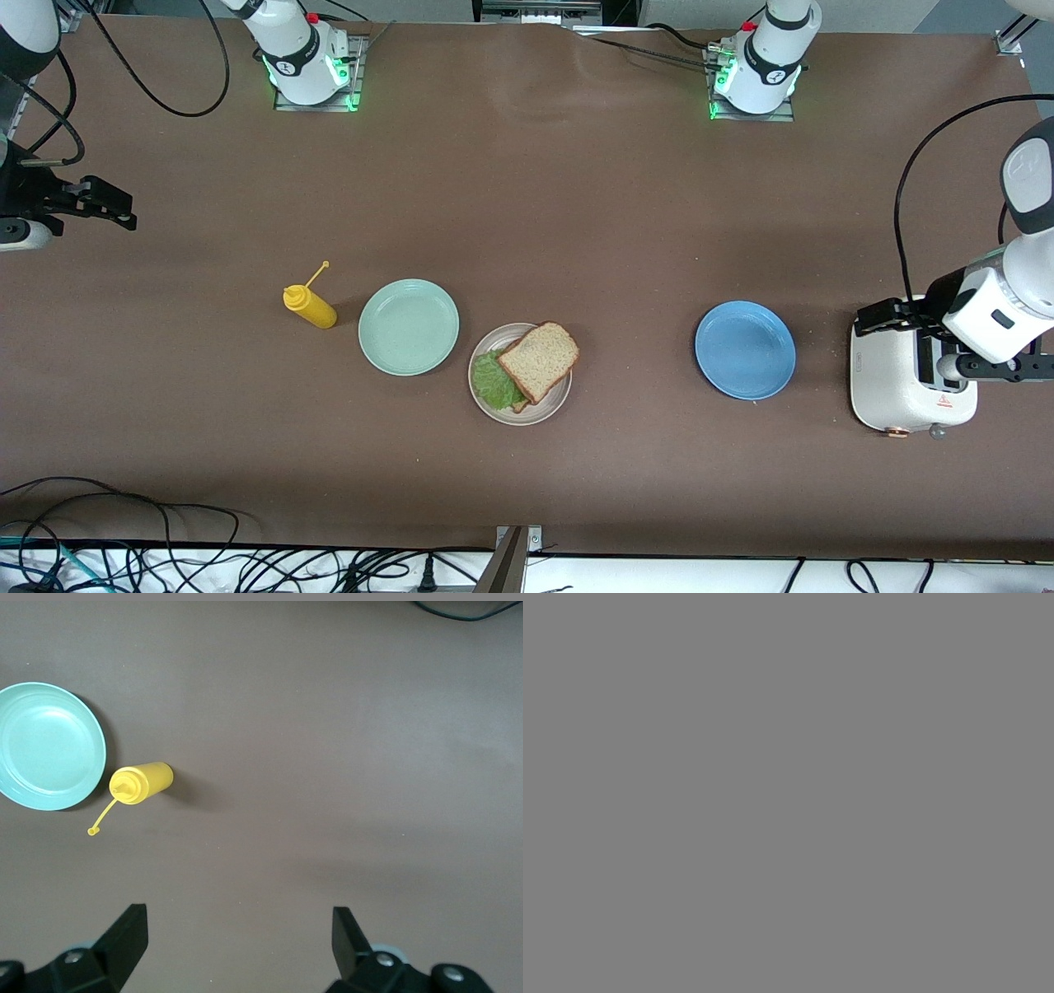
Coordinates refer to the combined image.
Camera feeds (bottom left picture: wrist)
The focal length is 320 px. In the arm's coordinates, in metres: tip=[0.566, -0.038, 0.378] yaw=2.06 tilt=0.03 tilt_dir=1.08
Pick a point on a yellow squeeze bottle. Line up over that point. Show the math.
Yellow squeeze bottle: at (141, 782)
Where the gripper would land: (250, 802)
Error right in the picture ≈ -0.135 m
Error up in the picture ≈ 0.046 m
Picture right, in the arm's axes = (cos(yaw), sin(yaw)) = (cos(2.06), sin(2.06)) = (-0.470, 0.883)
Picture up, in the arm's axes = (-sin(yaw), cos(yaw)) = (-0.883, -0.470)
Move = error right * picture right + error up * picture up = -0.135 * (-0.470, 0.883) + 0.046 * (-0.883, -0.470) = (0.023, -0.141) m
Target = tip + move = (0.566, -0.038) + (0.023, -0.141) = (0.589, -0.179) m
Length of the move = sqrt(0.023^2 + (-0.141)^2) = 0.143 m
Lined up already (within 0.02 m)? 0.143 >= 0.02, so no
